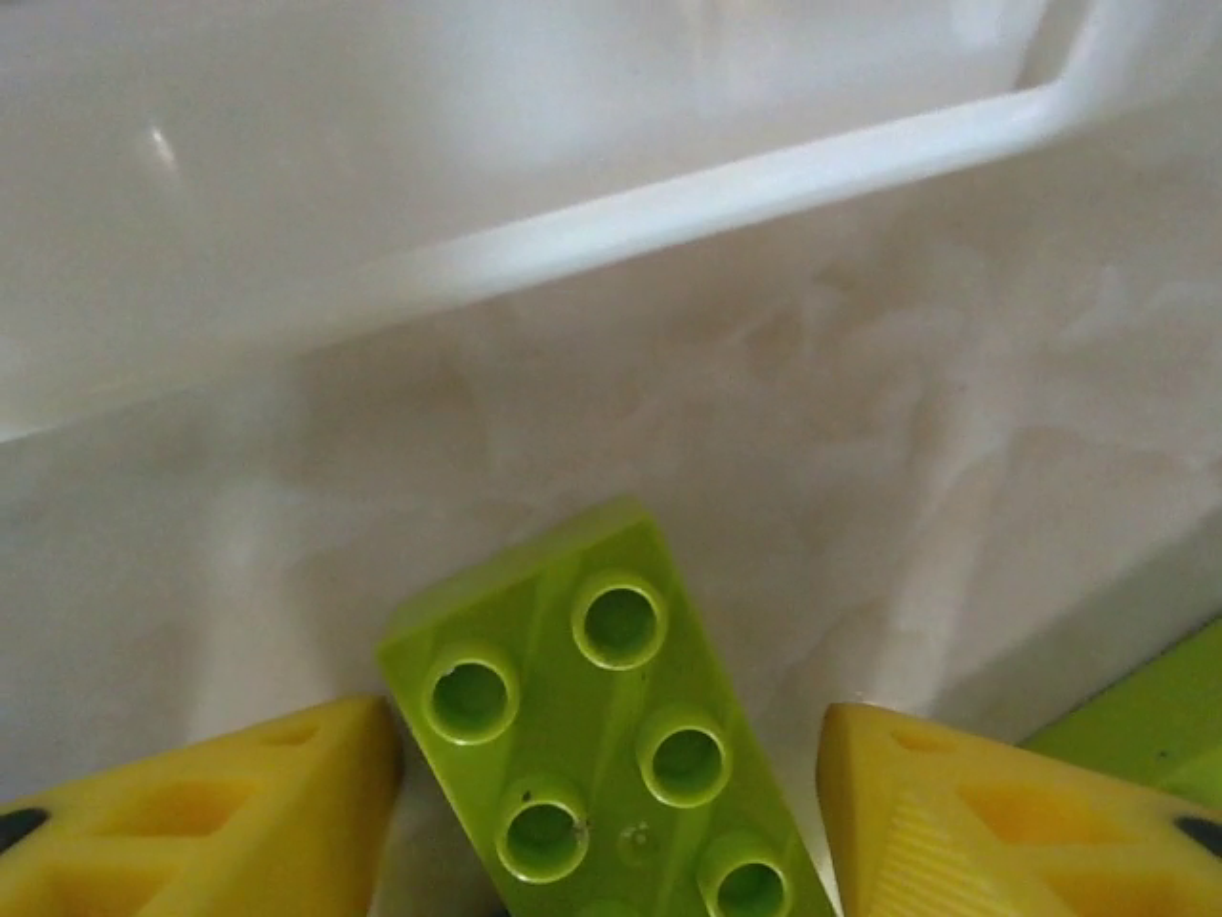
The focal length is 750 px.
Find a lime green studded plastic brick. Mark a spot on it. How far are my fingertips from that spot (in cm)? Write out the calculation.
Where the fingertips would meet: pixel (604, 739), depth ≈ 9.4 cm
Lime green studded plastic brick: pixel (562, 688), depth ≈ 7.6 cm
Ahead = object depth − fingertip depth = 7.6 − 9.4 = -1.8 cm
Right of the fingertips ≈ -0.4 cm
Down from the fingertips ≈ -1.2 cm
Distance = √(ahead² + right² + down²) = √((-1.8)² + (-0.4)² + (-1.2)²) = 2.2 cm
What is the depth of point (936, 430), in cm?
10.0
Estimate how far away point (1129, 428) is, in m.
0.10
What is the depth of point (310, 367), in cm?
9.0
